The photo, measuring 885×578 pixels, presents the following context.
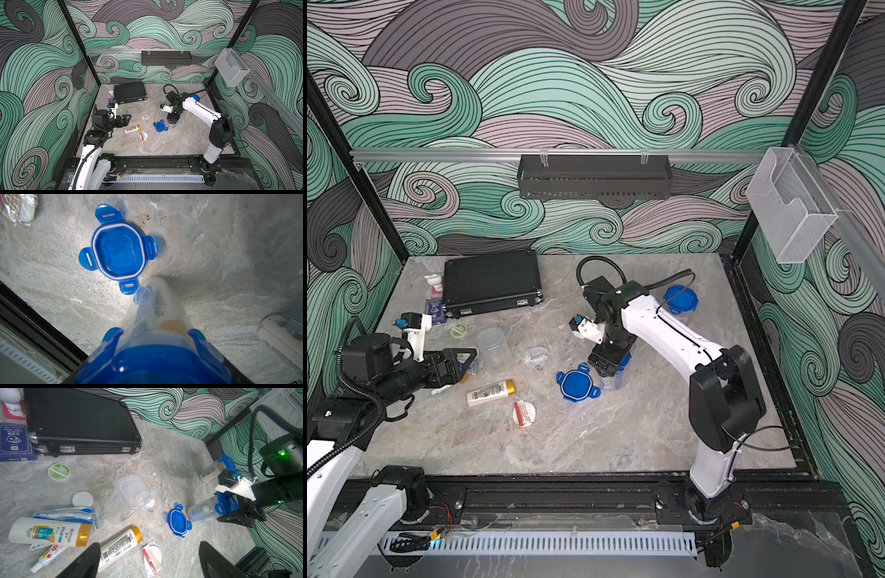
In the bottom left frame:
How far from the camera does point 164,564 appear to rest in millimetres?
314

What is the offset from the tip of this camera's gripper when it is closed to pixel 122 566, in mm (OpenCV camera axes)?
(-67, 139, 170)

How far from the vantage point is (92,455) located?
343 mm

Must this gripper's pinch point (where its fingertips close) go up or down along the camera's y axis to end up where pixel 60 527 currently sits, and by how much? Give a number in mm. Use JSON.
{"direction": "down", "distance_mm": 26}

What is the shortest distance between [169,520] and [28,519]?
352mm

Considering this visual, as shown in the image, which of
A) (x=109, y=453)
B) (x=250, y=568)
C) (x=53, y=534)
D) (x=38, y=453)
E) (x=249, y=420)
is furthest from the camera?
(x=249, y=420)

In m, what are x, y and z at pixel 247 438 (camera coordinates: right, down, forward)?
(0.612, -0.272, 0.664)

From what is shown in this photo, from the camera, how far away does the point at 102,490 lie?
31.5cm

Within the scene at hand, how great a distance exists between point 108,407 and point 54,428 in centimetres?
19.2

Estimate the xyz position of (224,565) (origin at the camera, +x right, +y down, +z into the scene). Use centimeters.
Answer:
(4.6, 4.6, 6.5)

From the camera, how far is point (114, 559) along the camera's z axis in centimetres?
25.2

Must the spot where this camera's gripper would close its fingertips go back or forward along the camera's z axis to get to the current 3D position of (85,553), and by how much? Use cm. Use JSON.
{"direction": "back", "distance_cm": 1.8}

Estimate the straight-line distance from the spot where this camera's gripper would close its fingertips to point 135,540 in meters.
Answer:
0.211

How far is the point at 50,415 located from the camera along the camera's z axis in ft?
0.866

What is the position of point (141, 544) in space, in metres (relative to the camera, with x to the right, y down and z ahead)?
(-0.023, 0.160, 0.306)

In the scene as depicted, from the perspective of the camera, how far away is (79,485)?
292 mm

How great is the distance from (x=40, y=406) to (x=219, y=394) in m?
0.749

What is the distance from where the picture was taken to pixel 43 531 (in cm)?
19.6

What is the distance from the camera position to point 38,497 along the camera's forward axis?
0.242m

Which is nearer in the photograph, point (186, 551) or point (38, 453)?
point (38, 453)

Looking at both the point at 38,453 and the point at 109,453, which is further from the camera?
the point at 109,453

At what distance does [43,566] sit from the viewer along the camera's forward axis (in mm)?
208

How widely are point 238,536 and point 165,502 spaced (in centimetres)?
45.2

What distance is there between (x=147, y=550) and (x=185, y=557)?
0.467 ft

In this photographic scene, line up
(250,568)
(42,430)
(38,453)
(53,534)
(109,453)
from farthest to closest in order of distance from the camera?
(250,568), (109,453), (38,453), (42,430), (53,534)

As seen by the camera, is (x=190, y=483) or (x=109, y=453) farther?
(x=190, y=483)

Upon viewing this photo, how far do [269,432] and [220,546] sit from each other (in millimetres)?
574
